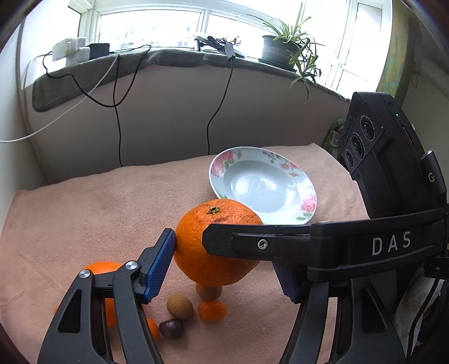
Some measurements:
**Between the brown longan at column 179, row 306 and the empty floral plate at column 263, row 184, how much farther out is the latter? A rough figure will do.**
Measured from the camera, the empty floral plate at column 263, row 184 sits behind the brown longan at column 179, row 306 by 166 millimeters.

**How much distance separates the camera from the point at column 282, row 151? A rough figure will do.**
The point at column 282, row 151 appears at a camera distance of 405 millimeters.

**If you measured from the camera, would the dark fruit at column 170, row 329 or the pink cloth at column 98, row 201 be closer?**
Of the pink cloth at column 98, row 201 and the dark fruit at column 170, row 329, the one nearer the lens is the dark fruit.

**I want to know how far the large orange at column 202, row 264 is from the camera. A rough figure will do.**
In camera coordinates, the large orange at column 202, row 264 has a depth of 102 millimeters.

